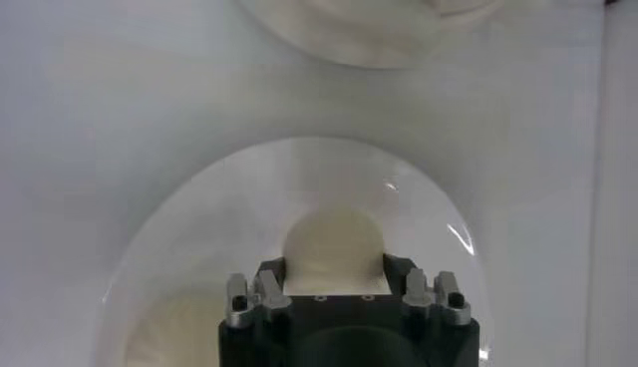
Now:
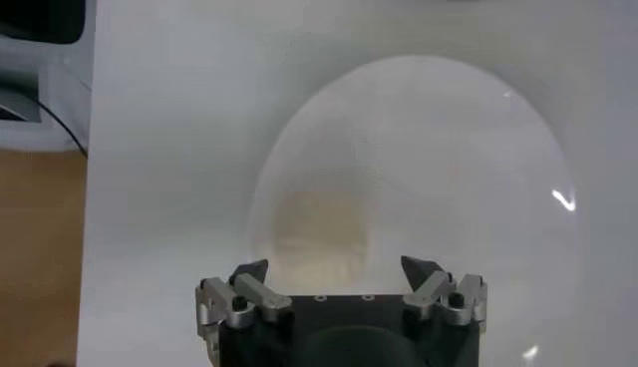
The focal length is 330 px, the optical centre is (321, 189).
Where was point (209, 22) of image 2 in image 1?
[64, 90]
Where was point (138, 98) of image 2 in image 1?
out of view
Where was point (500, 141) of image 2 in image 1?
[420, 228]
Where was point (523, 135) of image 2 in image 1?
[447, 220]
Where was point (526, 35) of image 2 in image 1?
[454, 108]
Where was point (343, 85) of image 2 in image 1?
[230, 166]
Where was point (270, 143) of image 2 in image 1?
[136, 235]
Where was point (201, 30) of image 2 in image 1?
[53, 100]
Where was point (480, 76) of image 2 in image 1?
[399, 155]
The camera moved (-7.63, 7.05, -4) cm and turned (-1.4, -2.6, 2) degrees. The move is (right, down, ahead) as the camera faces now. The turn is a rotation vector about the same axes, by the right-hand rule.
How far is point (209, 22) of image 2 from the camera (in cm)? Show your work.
In image 1: (64, 90)
Lens distortion: small
Corrected for the turn = (64, 90) rotated by (1.4, 2.6, -2) degrees = (82, 93)
Parallax in x = 82 - 209 = -127 px
Pixels from centre = 82 - 321 = -239 px
Depth = (focal length * move right - pixels from centre * move ahead) / parallax = (330 * (-7.63) - (-239) * (-4)) / (-127) = (-2517.9 - 956) / (-127) = -3473.9 / (-127) = 27.4 cm
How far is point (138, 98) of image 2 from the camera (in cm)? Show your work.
In image 1: out of view, so can't triangulate
Estimated depth: about 25.8 cm
